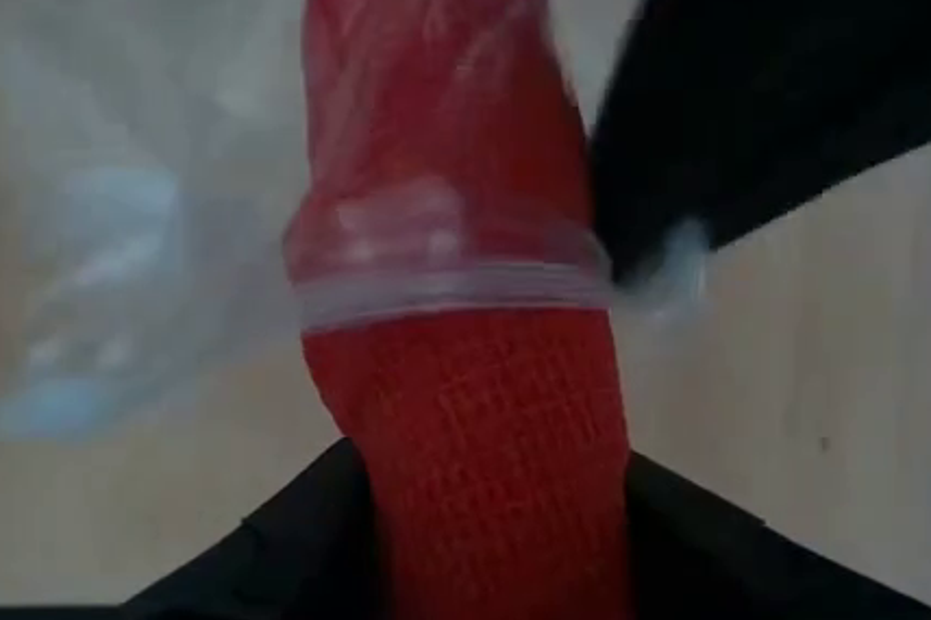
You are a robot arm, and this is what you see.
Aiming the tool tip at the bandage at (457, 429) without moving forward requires 0.5 cm to the left and 1.5 cm up.
